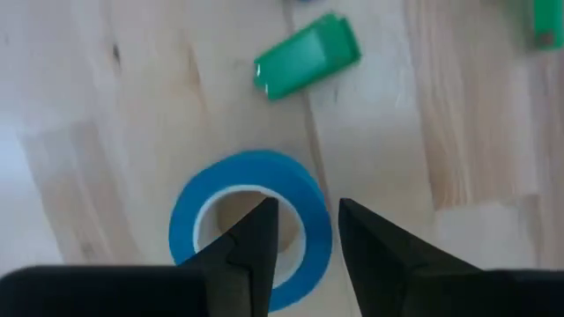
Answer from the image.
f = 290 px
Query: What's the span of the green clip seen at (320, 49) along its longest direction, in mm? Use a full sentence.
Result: Physically, the green clip seen at (320, 49) is about 39 mm in length.
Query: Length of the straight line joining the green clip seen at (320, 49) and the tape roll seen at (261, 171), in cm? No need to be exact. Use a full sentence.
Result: As the crow flies, the green clip seen at (320, 49) to the tape roll seen at (261, 171) is 5 cm.
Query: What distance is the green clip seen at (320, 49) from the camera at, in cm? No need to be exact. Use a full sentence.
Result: Relative to the camera, the green clip seen at (320, 49) sits at a depth of 10 cm.
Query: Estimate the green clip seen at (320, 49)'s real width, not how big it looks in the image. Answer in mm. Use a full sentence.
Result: To fit around the green clip seen at (320, 49), the fingers should spread 17 mm.
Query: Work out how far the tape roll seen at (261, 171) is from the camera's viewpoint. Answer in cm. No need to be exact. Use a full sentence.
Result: Seen from the camera, the tape roll seen at (261, 171) lies at a depth of 11 cm.
